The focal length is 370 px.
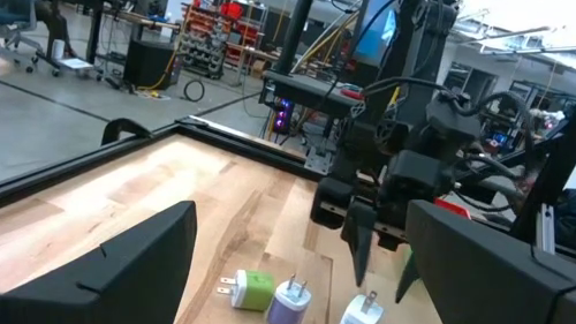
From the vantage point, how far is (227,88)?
15.531ft

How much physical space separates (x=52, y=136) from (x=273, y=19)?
289.5 cm

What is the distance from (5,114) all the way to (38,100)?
510mm

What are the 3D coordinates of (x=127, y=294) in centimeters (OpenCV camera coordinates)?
(-2.9, 2.4, 6.6)

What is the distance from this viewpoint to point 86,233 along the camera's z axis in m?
0.385

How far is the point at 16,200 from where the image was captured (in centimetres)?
39.4

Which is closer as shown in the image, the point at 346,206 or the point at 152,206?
the point at 346,206

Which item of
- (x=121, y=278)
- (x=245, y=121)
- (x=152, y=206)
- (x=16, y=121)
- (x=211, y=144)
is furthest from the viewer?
(x=245, y=121)

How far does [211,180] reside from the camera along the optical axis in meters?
0.615

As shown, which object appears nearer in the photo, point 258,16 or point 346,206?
point 346,206

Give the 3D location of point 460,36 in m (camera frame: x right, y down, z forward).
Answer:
(1.983, -1.452, 4.331)

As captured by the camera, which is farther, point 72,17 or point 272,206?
point 72,17

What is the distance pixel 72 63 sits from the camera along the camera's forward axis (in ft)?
12.992

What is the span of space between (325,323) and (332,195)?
133 millimetres

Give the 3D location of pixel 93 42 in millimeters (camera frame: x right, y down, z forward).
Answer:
(-2194, -1352, 4043)

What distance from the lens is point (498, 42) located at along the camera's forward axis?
424.9 centimetres

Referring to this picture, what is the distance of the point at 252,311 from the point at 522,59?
492.6 centimetres

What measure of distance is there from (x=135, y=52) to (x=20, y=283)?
4.306m

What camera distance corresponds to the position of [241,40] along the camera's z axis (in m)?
4.552

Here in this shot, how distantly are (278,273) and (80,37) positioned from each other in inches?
191.93

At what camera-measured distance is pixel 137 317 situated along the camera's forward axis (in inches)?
2.76

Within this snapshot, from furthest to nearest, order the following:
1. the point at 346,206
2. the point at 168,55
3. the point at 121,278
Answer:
the point at 168,55 → the point at 346,206 → the point at 121,278

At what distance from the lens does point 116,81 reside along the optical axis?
13.735ft
